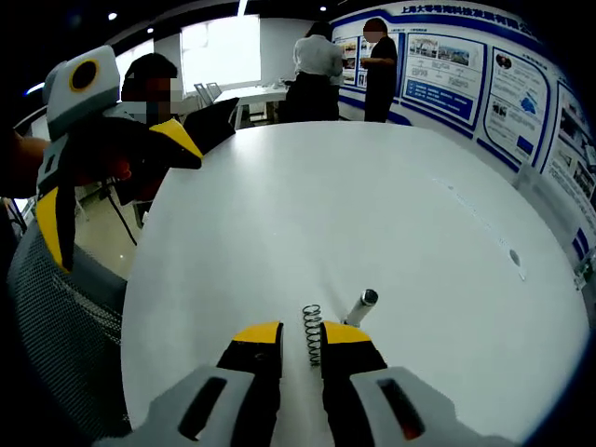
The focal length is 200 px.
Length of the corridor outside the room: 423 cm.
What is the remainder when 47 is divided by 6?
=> The remainder is 5.
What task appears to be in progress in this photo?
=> A gripper appears to be about to pick up small metal parts from a white table.
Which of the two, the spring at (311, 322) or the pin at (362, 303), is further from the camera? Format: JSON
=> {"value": "spring"}
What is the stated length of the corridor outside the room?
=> The stated length of the corridor is 423 cm.
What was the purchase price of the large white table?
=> Cannot be determined from the photo.
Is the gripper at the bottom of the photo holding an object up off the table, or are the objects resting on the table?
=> The objects are resting on the table.
